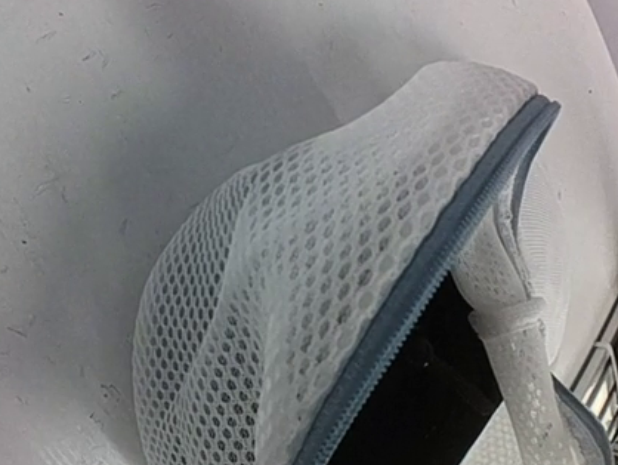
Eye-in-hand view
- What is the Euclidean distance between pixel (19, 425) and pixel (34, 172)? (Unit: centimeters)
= 8.6
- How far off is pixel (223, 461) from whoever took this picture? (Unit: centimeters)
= 11.3
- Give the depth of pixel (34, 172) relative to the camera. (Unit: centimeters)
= 15.2
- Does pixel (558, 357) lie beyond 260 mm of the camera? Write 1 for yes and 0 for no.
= 1
